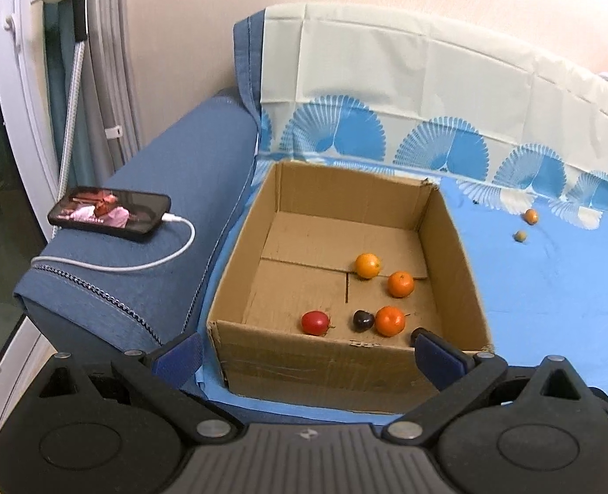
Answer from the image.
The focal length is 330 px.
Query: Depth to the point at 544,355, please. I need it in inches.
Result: 15.3in
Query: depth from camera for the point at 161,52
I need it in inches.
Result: 32.6in
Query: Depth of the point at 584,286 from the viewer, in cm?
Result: 49.9cm
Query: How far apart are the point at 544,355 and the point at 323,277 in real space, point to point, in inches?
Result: 15.0in
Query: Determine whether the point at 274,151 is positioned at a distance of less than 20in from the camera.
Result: no
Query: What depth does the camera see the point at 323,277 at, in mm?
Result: 477mm
